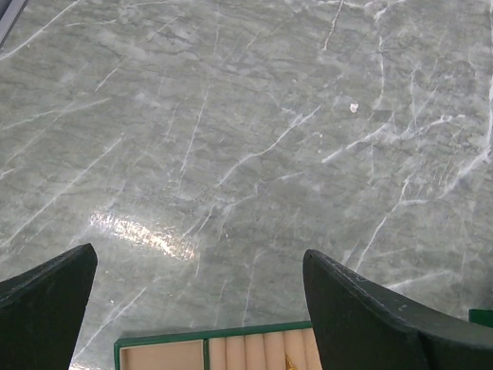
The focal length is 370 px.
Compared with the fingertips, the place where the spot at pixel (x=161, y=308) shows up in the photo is lower.
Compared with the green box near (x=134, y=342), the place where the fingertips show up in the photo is higher.
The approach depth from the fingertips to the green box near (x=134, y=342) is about 0.022 m.
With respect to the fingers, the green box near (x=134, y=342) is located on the left.
